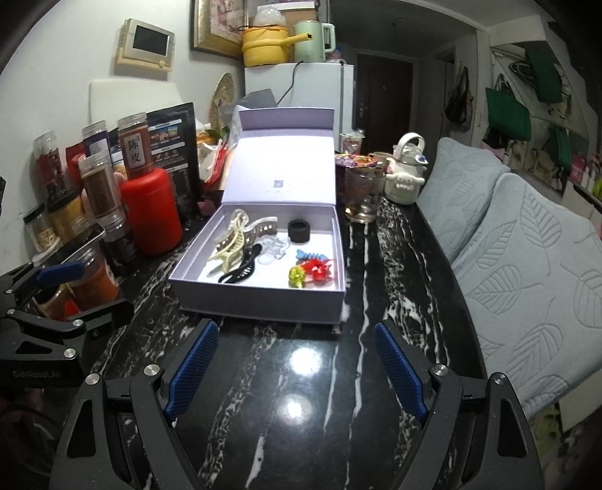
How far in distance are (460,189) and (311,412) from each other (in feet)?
2.574

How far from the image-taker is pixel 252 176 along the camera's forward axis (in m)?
0.448

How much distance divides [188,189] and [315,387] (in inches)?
17.87

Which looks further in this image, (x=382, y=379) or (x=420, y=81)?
(x=420, y=81)

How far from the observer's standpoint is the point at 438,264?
374mm

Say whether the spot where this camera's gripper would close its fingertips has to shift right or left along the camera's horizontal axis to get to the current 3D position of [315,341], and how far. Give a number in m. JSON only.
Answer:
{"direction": "right", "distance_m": 0.022}

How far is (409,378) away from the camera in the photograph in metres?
0.075

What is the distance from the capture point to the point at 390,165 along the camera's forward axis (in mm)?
533

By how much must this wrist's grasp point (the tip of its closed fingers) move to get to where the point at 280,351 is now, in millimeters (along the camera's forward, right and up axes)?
(123, -19, -72)

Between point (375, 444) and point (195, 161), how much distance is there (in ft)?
1.846

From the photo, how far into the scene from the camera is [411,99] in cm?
264.3

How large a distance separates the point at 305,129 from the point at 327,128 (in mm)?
53

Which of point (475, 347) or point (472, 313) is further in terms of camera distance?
point (472, 313)

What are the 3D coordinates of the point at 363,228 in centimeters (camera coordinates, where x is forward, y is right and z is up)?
(47.0, 14.1, 6.1)

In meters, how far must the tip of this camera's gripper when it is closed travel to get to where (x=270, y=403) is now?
0.136

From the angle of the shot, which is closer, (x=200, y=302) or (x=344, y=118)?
(x=200, y=302)

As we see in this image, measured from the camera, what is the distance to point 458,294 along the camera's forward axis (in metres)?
0.312

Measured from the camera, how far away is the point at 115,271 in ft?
1.113

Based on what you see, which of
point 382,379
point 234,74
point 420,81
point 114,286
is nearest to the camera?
point 382,379

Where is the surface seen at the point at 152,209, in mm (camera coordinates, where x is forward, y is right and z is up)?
(345, -253, 85)

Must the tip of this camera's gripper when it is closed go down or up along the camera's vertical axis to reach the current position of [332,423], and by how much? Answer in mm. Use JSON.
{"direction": "down", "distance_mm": 125}

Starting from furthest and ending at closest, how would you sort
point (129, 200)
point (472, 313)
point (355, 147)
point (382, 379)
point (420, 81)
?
point (420, 81), point (355, 147), point (472, 313), point (129, 200), point (382, 379)

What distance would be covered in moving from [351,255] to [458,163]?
0.665 m

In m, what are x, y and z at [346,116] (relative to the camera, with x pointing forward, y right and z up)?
(0.902, 0.228, 0.642)

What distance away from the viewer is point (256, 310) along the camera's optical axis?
0.913 ft

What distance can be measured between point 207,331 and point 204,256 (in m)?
0.285

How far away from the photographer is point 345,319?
288mm
